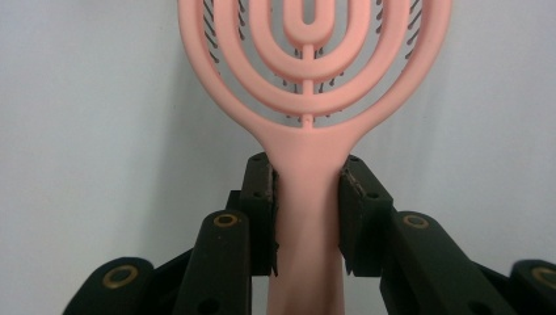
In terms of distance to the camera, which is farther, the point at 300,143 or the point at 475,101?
the point at 475,101

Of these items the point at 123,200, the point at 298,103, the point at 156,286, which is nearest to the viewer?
the point at 156,286

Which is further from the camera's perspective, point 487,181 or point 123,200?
point 123,200

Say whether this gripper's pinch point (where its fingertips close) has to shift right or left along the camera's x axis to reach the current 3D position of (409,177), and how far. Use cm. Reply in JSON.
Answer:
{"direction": "right", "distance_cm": 5.7}

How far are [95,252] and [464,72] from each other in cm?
23.0

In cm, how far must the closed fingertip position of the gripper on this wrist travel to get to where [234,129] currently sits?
6.3

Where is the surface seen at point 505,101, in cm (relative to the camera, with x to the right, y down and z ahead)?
(11.3, -2.7, 13.8)

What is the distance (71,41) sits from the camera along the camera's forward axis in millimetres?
179

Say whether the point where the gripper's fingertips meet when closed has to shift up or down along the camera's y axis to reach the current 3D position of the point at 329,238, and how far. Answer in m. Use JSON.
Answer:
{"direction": "down", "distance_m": 0.019}

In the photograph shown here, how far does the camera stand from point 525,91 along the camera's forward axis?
13.7 cm

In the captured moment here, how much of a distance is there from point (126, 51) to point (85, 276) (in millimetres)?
139

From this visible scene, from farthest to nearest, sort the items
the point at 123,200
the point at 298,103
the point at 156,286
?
the point at 123,200 → the point at 298,103 → the point at 156,286

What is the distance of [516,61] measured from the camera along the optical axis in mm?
139

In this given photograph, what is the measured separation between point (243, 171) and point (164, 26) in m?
0.100

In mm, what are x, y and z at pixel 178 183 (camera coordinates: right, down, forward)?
(-56, 15, 164)

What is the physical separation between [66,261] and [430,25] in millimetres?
223

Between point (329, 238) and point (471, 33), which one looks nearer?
point (329, 238)

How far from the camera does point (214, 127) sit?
0.162 m

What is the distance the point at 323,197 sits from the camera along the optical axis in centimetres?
8.8

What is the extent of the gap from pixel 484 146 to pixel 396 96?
3.38 inches

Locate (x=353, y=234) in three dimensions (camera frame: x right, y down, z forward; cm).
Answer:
(2.1, 2.1, 7.7)

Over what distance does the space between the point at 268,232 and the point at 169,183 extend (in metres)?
0.108

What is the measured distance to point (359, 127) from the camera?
8.6 cm

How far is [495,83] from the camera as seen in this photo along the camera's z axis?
0.140 m

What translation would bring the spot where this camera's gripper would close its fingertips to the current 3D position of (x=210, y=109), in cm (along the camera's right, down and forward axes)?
(-4.9, -3.4, 5.1)

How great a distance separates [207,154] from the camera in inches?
6.38

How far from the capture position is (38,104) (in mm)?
181
